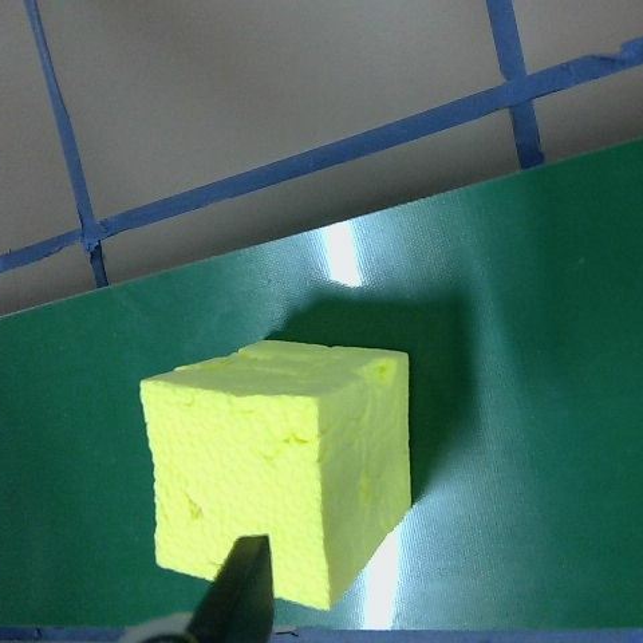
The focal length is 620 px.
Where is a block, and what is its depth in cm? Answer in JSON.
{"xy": [279, 488], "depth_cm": 17.5}
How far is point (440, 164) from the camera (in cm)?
27.1
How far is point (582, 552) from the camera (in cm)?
19.9
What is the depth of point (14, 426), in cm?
28.3
